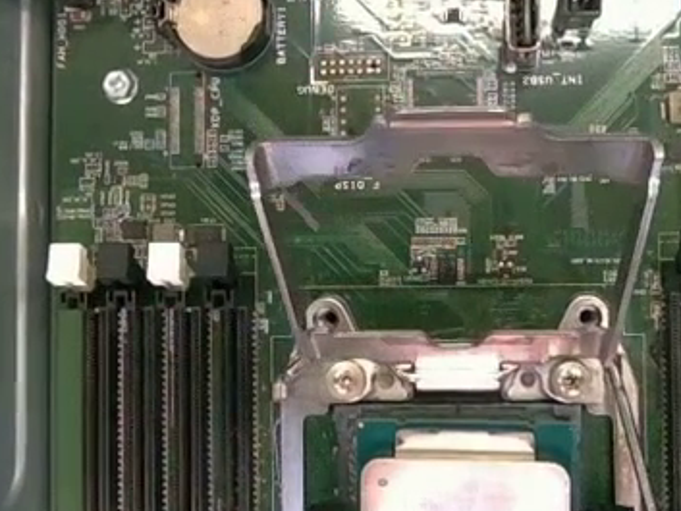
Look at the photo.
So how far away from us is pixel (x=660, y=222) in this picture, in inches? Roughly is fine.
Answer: Its depth is about 6 inches.
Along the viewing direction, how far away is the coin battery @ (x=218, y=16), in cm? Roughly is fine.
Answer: 17 centimetres or so.
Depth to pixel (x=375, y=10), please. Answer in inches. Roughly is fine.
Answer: It's roughly 7 inches from the lens.
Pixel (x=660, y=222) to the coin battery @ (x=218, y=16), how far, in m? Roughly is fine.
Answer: The distance is about 0.10 metres.
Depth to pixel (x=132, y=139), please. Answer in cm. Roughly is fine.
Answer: The camera is 18 centimetres from pixel (x=132, y=139).
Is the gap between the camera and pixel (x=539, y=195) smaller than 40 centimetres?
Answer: yes
